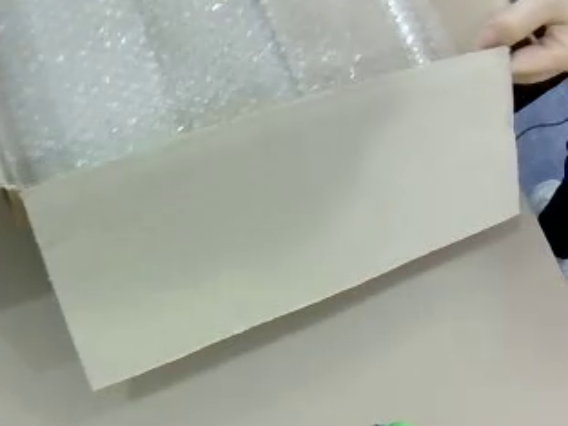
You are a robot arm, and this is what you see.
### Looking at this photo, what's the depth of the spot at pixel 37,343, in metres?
The spot at pixel 37,343 sits about 0.408 m away.

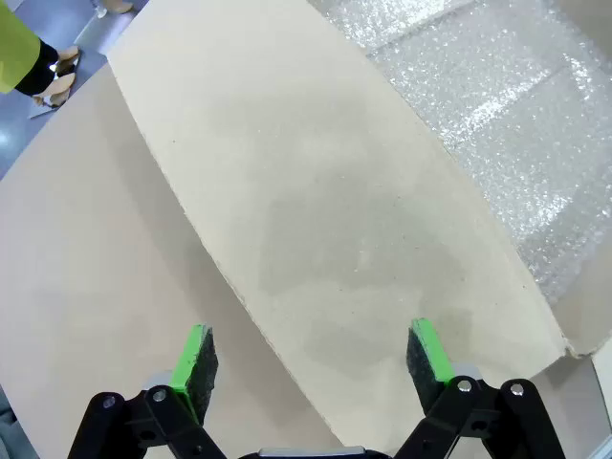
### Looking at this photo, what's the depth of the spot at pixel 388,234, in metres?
The spot at pixel 388,234 sits about 0.152 m away.

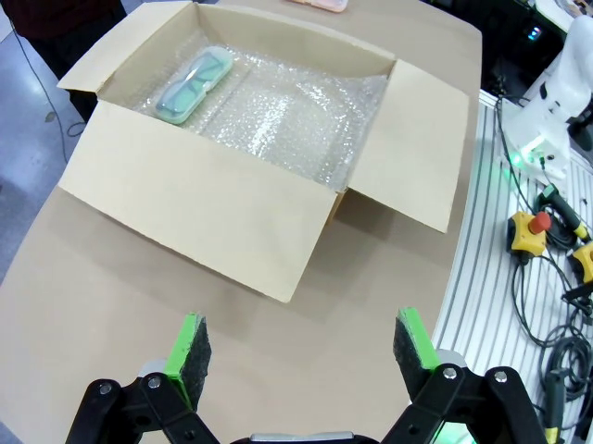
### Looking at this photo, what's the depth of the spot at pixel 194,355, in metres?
The spot at pixel 194,355 sits about 0.114 m away.

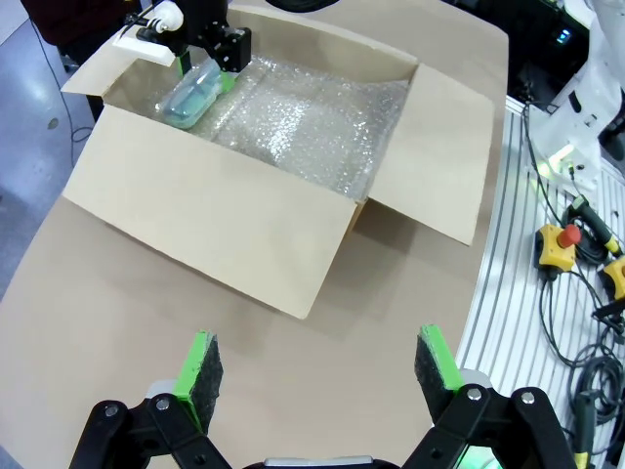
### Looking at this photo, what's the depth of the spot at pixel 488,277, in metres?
The spot at pixel 488,277 sits about 0.605 m away.

